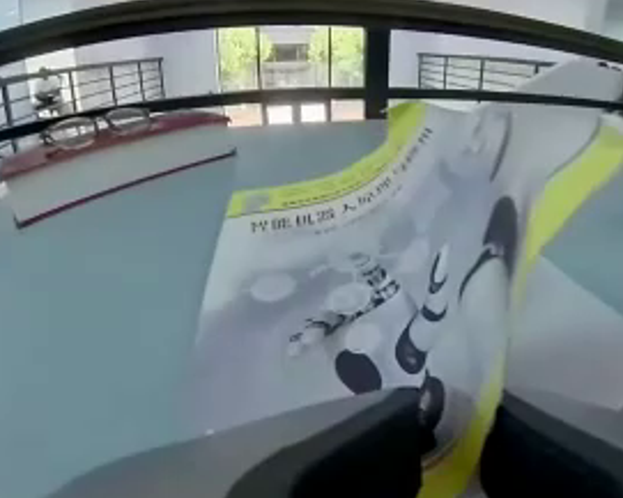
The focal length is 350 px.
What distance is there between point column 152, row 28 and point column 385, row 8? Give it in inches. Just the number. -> 20.6
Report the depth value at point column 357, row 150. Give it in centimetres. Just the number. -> 46.5
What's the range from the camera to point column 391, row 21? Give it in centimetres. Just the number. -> 72.2
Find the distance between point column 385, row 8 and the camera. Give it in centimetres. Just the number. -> 69.7
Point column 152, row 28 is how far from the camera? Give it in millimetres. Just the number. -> 711
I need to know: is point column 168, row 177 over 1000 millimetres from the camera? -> No
